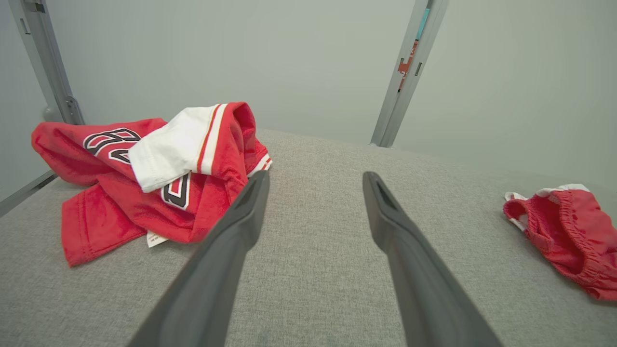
| farther of pixel (252, 80) and pixel (197, 114) | Pixel (252, 80) |
| camera-to-pixel (524, 218) distance | 0.277 metres |
| closest to lens, pixel (187, 40) or pixel (98, 199) | Pixel (98, 199) |
| Euclidean distance pixel (383, 101) to pixel (387, 321) | 0.623 metres |
| pixel (387, 321) depth estimate | 0.177 metres |
| distance camera to pixel (383, 101) | 0.693 metres |
| Euclidean pixel (524, 218)–pixel (197, 114) | 0.397 metres |
